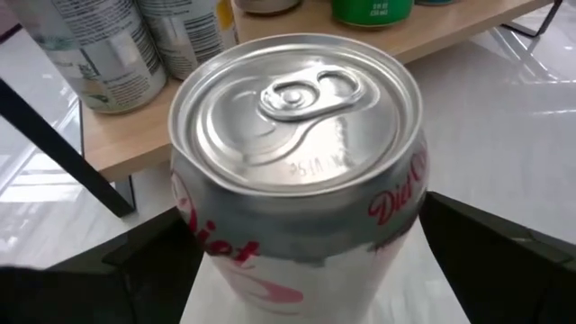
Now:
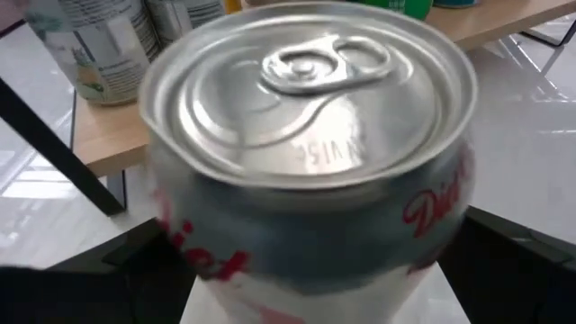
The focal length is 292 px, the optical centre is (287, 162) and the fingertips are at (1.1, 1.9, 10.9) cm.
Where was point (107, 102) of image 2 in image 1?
[112, 111]
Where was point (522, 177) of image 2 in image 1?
[507, 160]
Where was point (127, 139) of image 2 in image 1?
[134, 146]
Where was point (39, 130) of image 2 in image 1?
[52, 139]
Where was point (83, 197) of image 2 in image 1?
[96, 200]
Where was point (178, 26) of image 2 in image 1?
[175, 38]
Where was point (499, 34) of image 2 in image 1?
[481, 29]
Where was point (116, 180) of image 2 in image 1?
[124, 183]
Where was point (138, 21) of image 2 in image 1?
[138, 35]
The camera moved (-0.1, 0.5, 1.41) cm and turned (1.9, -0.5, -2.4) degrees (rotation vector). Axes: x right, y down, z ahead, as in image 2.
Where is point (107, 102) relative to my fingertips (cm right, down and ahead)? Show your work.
Same point in image 1: (112, 111)
Lens distortion: small
Corrected for the turn = (112, 111) rotated by (-1.9, 0.5, 2.4) degrees = (118, 114)
Parallax in y = 114 − 102 = 12 px
Pixels from centre = 114 − 162 = -48 px
Depth = (focal length × move down − pixels from centre × move ahead) / parallax = (292 × 0.5 − (-48) × 1.41) / 12 = (146 − (-67.68)) / 12 = 213.68 / 12 = 17.8 cm
Right of the camera = (x − centre x) × depth / focal length = (107 − 287) × 17.8 / 292 = -11.0 cm
Down from the camera = (y − centre y) × depth / focal length = (102 − 162) × 17.8 / 292 = -3.7 cm
From the fingertips = (right, down, depth) − fingertips = (-11.0, -3.7, 17.8) − (1.1, 1.9, 10.9) = (-12.1, -5.6, 6.9) cm
Between the fingers? no
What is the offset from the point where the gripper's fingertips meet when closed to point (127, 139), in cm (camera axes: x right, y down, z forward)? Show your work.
Same point in image 1: (134, 146)
Lens distortion: small
Corrected for the turn = (134, 146) rotated by (-1.9, 0.5, 2.4) degrees = (138, 149)
Parallax in x = 138 − 127 = 11 px
Pixels from centre = 138 − 287 = -149 px
Depth = (focal length × move right − pixels from centre × move ahead) / parallax = (292 × (-0.1) − (-149) × 1.41) / 11 = (-29.2 − (-210.09)) / 11 = 180.89 / 11 = 16.4 cm
Right of the camera = (x − centre x) × depth / focal length = (127 − 287) × 16.4 / 292 = -9.0 cm
Down from the camera = (y − centre y) × depth / focal length = (139 − 162) × 16.4 / 292 = -1.3 cm
From the fingertips = (right, down, depth) − fingertips = (-9.0, -1.3, 16.4) − (1.1, 1.9, 10.9) = (-10.1, -3.2, 5.5) cm
Between the fingers? no
